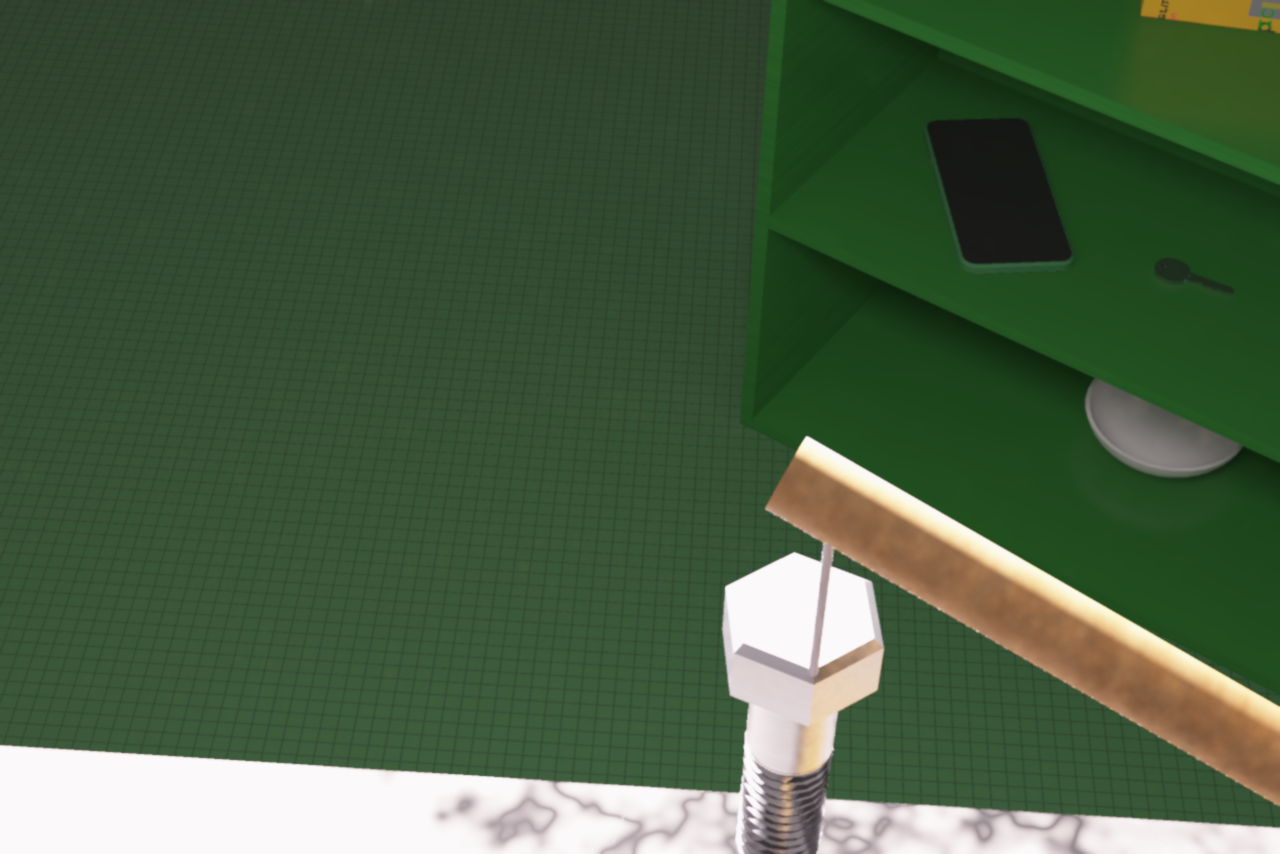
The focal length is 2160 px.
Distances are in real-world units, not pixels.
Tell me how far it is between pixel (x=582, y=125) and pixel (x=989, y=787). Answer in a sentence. The distance separating pixel (x=582, y=125) and pixel (x=989, y=787) is roughly 72cm.
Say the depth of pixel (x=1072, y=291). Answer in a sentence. The estimated depth of pixel (x=1072, y=291) from the camera is 137cm.
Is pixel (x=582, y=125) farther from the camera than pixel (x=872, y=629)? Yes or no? Yes.
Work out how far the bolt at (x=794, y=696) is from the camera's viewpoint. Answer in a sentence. The bolt at (x=794, y=696) is at a depth of 36cm.
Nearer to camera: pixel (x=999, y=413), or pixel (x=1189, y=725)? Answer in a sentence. Comparing pixel (x=999, y=413) and pixel (x=1189, y=725), the smaller distance from the camera belongs to pixel (x=1189, y=725).
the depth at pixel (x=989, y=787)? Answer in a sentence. The estimated depth of pixel (x=989, y=787) from the camera is 134cm.
